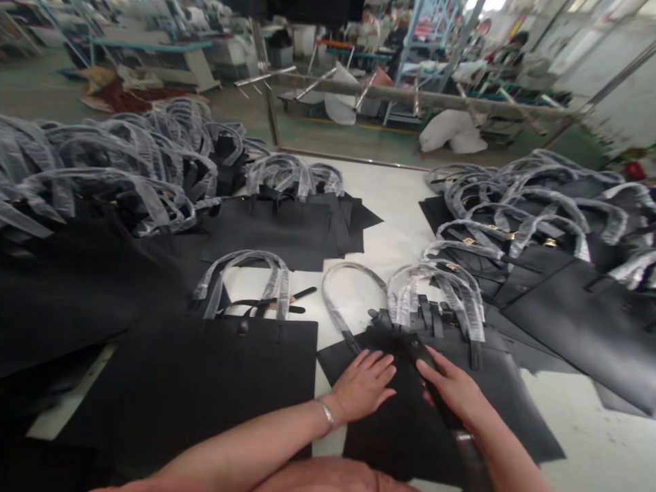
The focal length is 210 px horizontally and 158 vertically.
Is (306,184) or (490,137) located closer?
(306,184)

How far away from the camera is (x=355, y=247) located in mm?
658

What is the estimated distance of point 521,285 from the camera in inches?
21.60

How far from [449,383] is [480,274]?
0.405 meters

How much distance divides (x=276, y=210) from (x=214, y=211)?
0.620 ft

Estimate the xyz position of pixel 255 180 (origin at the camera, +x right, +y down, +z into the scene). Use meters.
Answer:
(-0.234, -0.281, 0.712)

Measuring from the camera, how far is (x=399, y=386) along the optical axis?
455 mm

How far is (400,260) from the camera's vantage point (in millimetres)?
635

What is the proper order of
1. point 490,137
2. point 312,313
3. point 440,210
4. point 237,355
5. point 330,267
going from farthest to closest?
1. point 490,137
2. point 440,210
3. point 330,267
4. point 312,313
5. point 237,355

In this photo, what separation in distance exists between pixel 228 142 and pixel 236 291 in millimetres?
762

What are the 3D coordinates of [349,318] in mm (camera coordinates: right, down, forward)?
(52, 234, 511)

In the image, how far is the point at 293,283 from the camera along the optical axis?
0.570m

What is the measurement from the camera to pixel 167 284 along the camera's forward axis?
514mm

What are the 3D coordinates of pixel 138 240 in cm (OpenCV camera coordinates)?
(-45.1, -1.7, 52.7)

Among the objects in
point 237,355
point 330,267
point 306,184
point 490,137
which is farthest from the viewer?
point 490,137

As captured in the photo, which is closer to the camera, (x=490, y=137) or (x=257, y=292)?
(x=257, y=292)

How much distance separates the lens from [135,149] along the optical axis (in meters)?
0.519

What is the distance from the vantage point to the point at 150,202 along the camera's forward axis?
19.96 inches

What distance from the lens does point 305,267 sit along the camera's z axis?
1.988 ft

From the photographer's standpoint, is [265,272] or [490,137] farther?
[490,137]

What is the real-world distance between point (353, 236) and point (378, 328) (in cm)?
35.0

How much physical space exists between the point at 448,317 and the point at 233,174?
3.017 ft

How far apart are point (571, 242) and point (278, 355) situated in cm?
82.0
